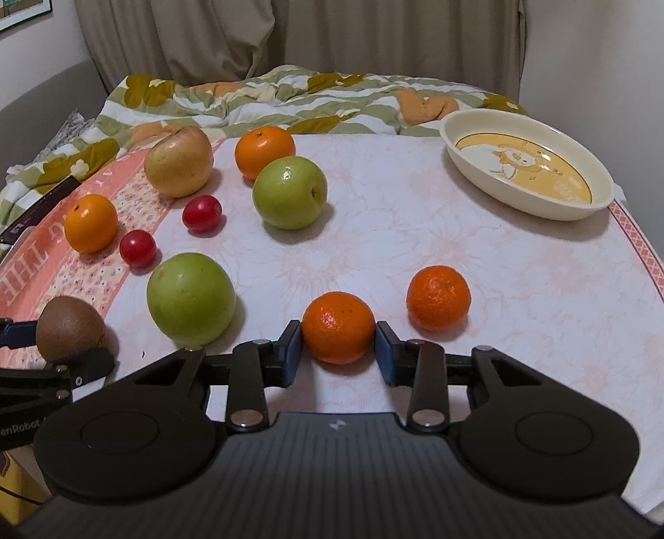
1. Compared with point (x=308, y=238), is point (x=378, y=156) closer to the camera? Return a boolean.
false
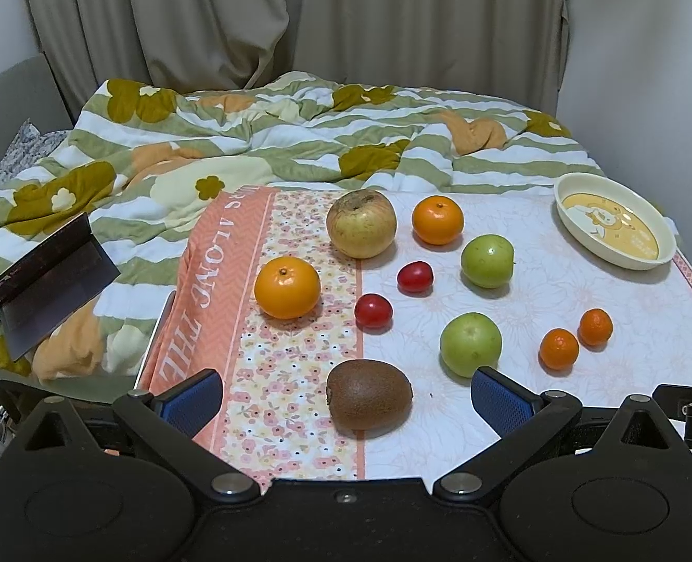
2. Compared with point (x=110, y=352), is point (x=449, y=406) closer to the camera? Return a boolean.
true
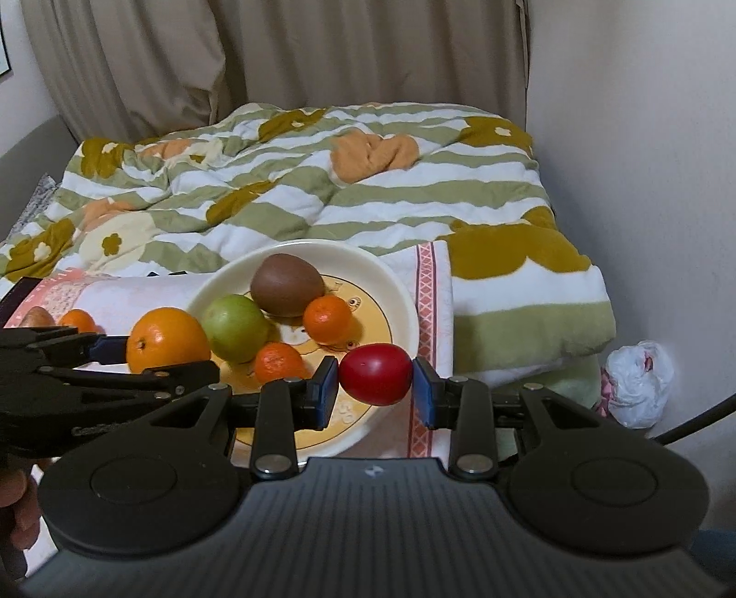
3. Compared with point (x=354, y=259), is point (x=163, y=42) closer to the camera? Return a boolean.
false
